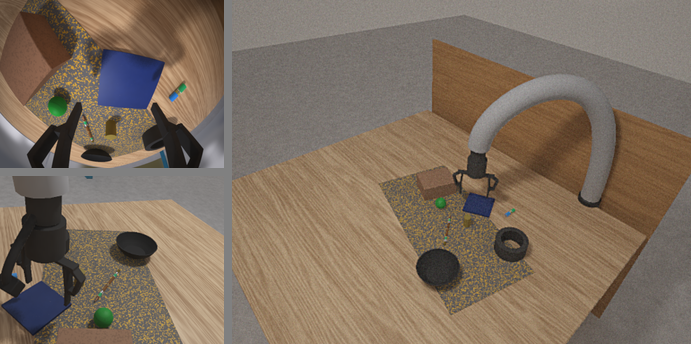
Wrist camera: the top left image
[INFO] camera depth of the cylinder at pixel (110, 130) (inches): 7
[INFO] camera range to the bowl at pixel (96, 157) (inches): 13
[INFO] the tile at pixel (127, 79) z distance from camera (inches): 6
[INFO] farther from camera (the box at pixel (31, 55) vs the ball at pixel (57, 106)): ball
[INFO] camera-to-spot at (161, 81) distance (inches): 6
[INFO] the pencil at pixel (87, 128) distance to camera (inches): 8
